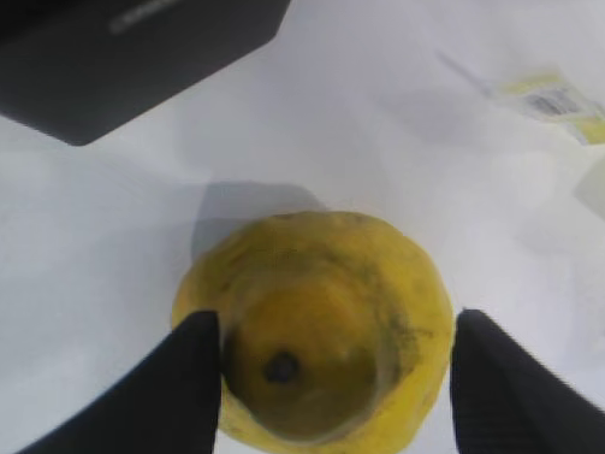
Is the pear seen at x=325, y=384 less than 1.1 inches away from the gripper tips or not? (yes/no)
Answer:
Yes.
